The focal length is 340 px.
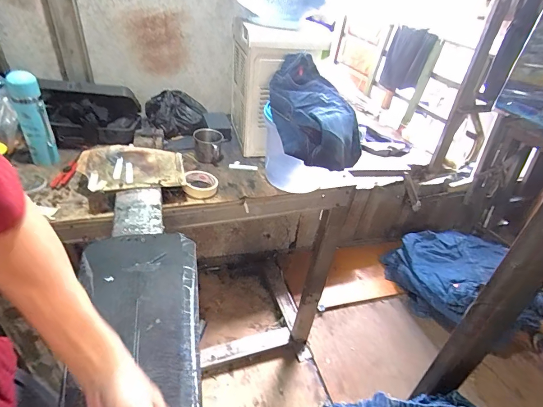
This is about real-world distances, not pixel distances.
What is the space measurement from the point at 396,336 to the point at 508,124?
1.301 metres

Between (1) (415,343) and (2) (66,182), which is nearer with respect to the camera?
(2) (66,182)

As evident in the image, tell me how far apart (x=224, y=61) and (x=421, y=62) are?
1.517 metres

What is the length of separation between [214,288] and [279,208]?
0.862 m

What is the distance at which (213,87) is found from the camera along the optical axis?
1.324 m

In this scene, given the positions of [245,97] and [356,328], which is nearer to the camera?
[245,97]

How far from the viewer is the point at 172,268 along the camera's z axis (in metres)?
0.624

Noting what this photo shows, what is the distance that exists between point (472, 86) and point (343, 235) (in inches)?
45.80

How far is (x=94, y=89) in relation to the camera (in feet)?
3.152

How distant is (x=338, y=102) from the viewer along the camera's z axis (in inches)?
32.95

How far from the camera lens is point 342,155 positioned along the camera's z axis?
31.13 inches

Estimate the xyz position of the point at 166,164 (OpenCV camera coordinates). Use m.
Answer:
(-0.270, -0.101, 0.883)

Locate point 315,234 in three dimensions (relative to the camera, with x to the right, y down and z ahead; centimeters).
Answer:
(23.8, 16.9, 186.3)

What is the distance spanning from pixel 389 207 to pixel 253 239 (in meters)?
0.815

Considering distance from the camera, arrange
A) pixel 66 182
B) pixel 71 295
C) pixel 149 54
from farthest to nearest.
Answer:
pixel 149 54 > pixel 66 182 > pixel 71 295

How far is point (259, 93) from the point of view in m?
0.976

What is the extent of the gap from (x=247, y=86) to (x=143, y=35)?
17.75 inches

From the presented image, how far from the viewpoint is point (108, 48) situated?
1.135 m

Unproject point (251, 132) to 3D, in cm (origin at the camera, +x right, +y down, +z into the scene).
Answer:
(-6.2, -22.0, 106.7)

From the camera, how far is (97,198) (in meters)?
0.854

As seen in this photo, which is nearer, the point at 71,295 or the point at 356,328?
the point at 71,295

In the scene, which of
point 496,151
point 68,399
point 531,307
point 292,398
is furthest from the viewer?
point 496,151

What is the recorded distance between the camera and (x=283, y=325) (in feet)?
5.109
